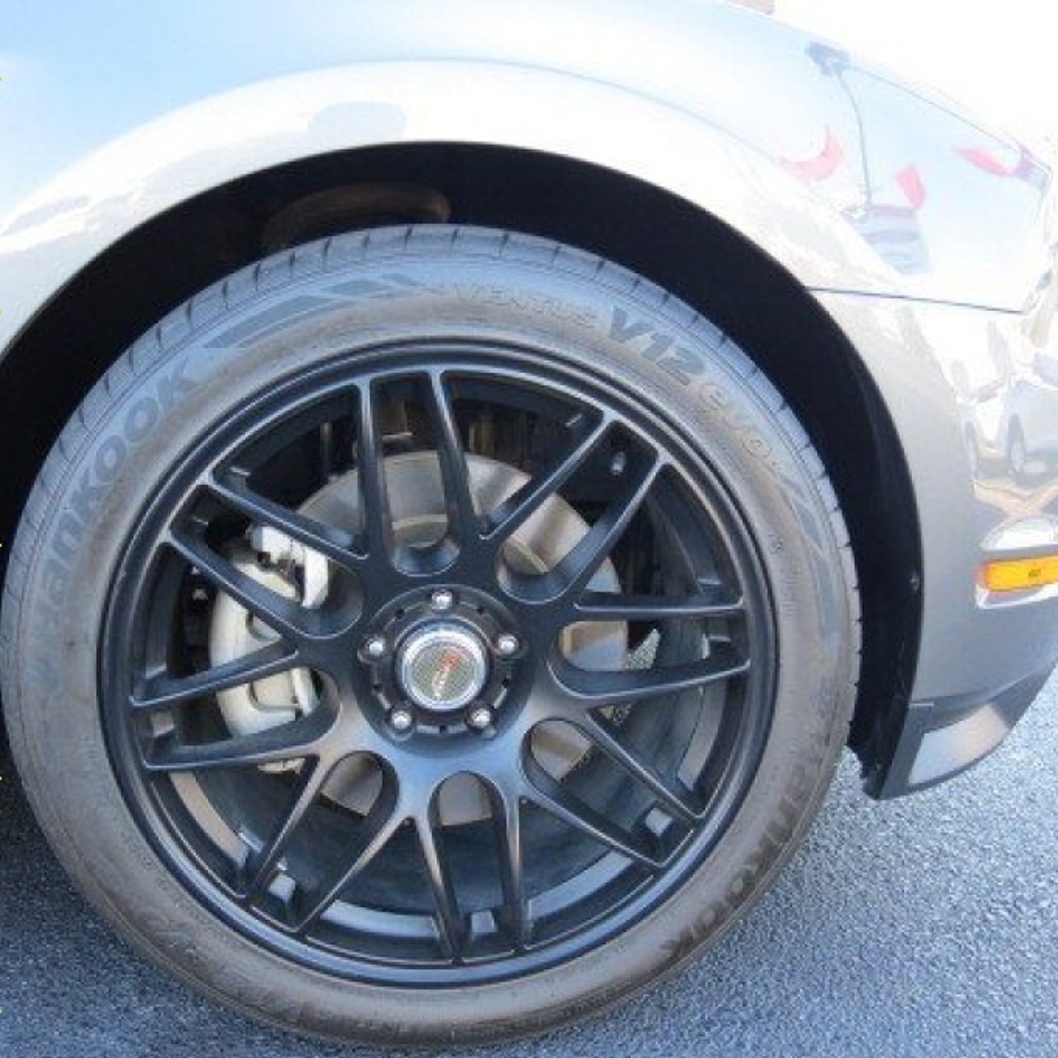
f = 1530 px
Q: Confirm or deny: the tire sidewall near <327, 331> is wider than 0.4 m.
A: yes
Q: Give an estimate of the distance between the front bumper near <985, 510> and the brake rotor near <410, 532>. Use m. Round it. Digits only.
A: 0.5
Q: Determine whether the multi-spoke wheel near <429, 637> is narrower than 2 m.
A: yes
